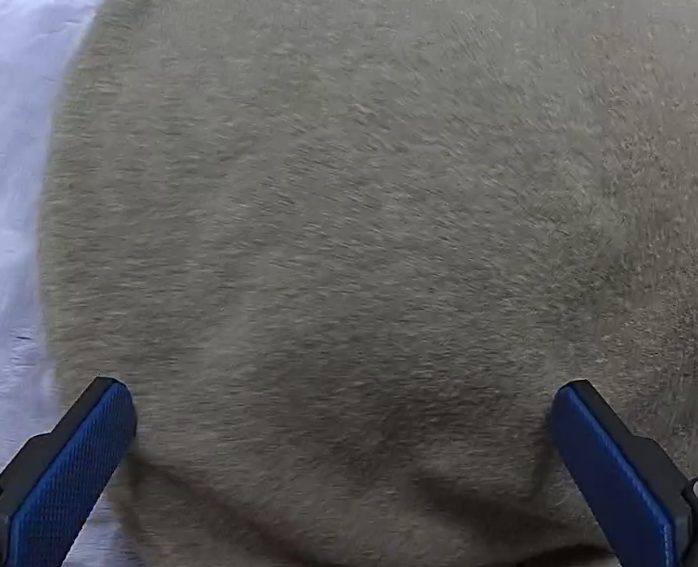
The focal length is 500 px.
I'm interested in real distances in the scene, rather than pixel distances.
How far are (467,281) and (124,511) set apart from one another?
10.0 cm

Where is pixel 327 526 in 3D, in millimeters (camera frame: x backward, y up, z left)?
(-109, -58, 5)

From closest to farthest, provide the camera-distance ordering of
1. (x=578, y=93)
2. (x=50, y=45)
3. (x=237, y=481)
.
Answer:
(x=237, y=481) → (x=578, y=93) → (x=50, y=45)

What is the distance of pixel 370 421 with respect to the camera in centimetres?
11.1

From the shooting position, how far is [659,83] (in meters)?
0.13

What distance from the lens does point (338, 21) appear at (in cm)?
14.5

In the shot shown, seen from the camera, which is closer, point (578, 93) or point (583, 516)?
point (583, 516)

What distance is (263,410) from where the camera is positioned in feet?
0.36

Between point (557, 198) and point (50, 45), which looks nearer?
point (557, 198)

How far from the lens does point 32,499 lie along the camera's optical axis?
0.209 feet

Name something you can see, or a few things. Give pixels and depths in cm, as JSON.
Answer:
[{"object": "brown sweater", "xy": [416, 187], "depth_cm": 11.9}]

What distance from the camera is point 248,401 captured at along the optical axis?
0.361 feet

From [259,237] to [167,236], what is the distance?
24 mm

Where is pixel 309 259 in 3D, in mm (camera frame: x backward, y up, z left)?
(-115, 6, 9)

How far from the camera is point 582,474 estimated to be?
9.1 cm

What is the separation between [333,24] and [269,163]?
0.192 ft

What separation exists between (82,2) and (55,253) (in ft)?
0.42

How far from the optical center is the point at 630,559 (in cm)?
6.7
